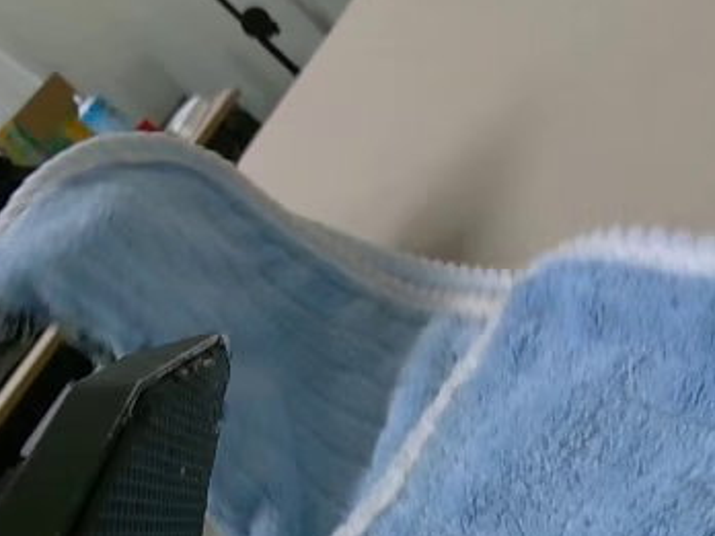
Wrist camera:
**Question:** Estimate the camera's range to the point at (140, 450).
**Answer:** I'd say 0.072 meters.

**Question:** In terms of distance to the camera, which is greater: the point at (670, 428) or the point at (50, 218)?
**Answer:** Looks like the point at (50, 218).

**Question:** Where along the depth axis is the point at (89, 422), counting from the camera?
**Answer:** I'd say 0.073 meters.

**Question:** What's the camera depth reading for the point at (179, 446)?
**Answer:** The camera is 0.085 meters from the point at (179, 446).

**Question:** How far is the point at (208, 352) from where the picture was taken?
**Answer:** 0.099 meters from the camera.

